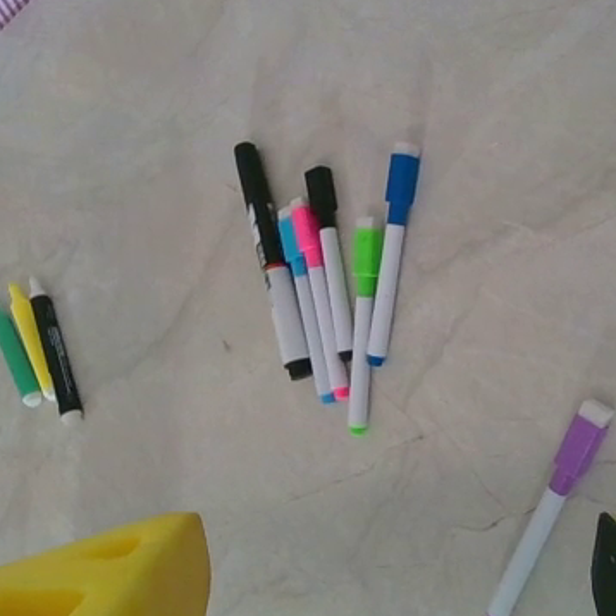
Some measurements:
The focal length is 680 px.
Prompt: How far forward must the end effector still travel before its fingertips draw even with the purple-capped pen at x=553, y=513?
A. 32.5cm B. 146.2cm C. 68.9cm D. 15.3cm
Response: D.

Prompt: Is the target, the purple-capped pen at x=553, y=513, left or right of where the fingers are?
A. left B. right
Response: B.

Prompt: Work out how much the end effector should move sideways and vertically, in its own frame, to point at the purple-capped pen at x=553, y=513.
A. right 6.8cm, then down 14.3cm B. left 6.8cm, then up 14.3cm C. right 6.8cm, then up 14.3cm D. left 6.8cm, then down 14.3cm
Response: A.

